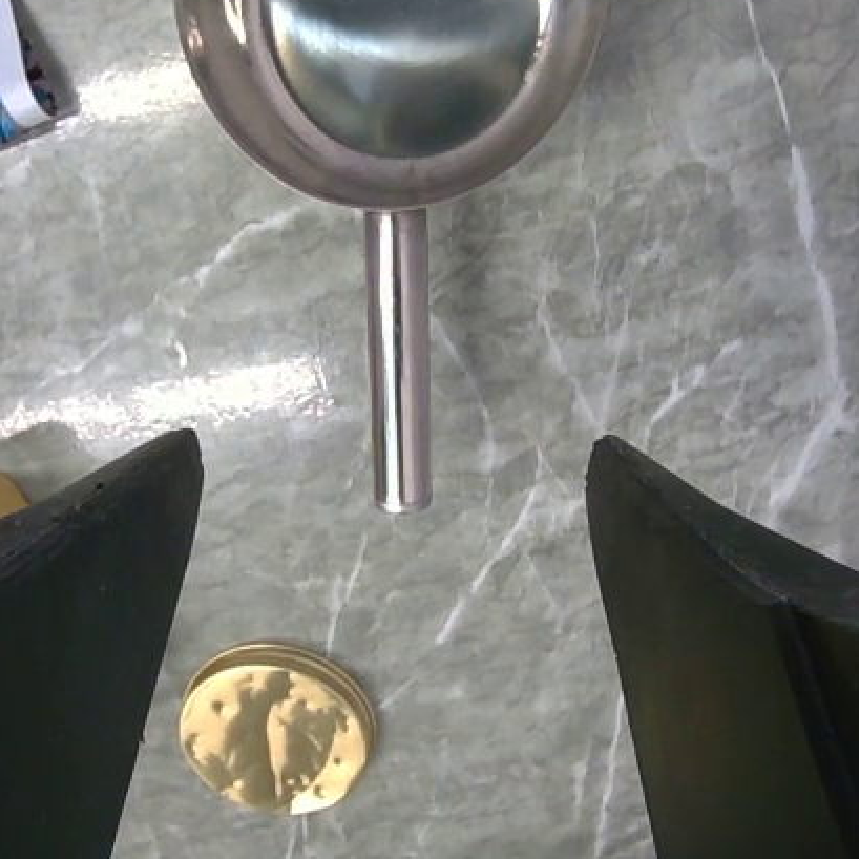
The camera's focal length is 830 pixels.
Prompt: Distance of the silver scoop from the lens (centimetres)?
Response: 25.9 centimetres

